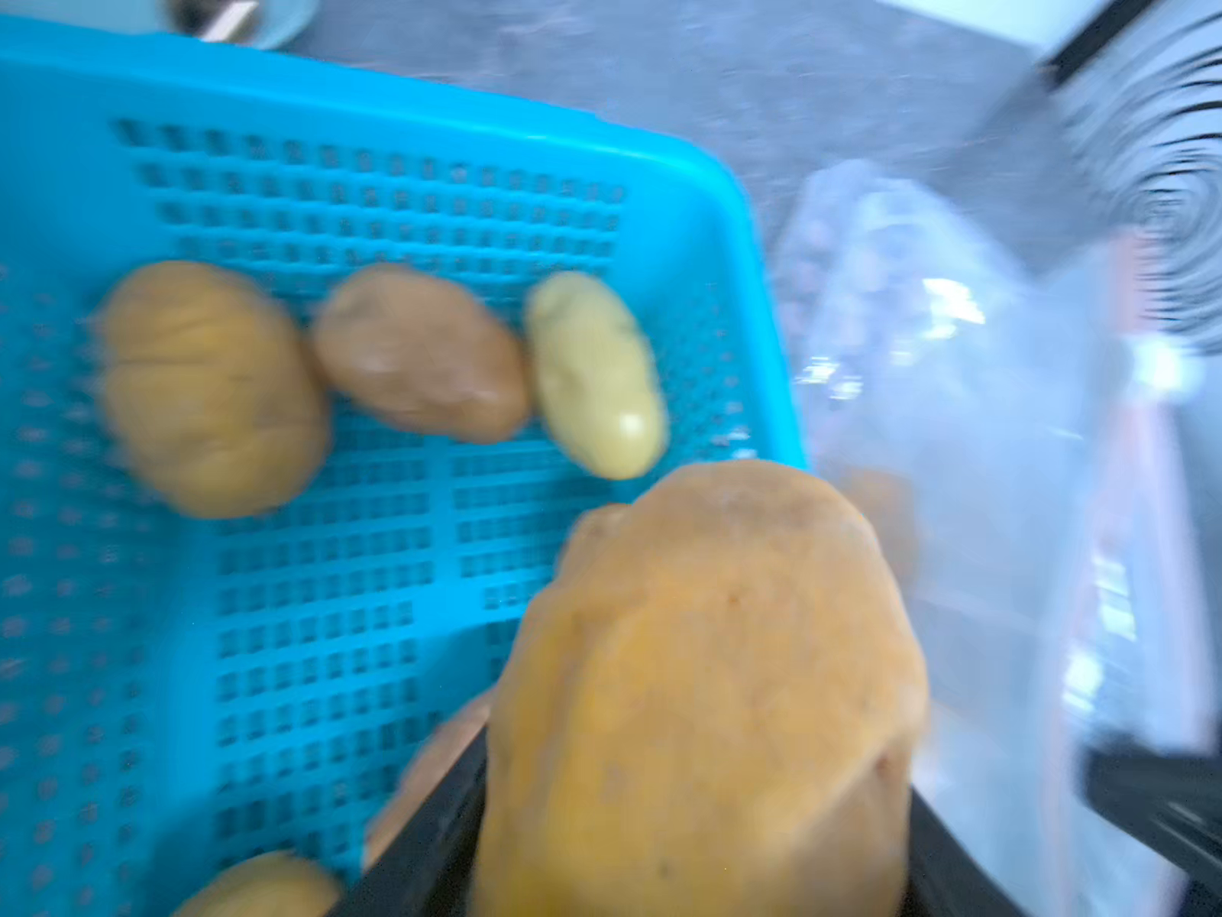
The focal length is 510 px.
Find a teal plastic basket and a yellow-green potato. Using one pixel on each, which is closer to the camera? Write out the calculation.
Teal plastic basket: at (197, 685), depth ≈ 19.5 cm
Yellow-green potato: at (599, 396), depth ≈ 22.3 cm
Comparison: 19.5 < 22.3
Closer: teal plastic basket
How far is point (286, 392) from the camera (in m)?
0.19
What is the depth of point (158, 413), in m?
0.17
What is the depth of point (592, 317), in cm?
22.5
